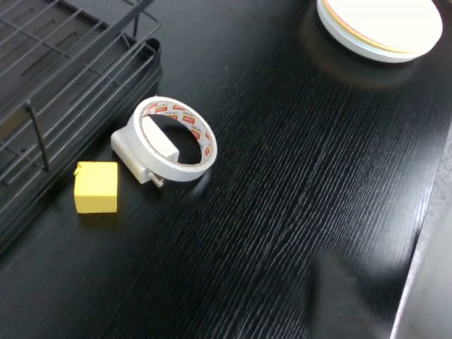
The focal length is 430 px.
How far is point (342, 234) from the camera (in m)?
0.448
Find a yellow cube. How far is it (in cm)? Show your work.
Position in the image: (96, 186)
Edges: (96, 161), (96, 213)
Size in pixels = 213 - 161 = 52 px
Real size ≈ 5.0 cm
Distance = focal length * real size / size in pixels = 430 * 5.0 / 52 = 41.3 cm
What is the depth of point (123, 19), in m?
0.428
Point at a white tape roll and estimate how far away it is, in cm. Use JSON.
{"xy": [205, 145], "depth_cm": 45.8}
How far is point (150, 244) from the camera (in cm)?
40.3
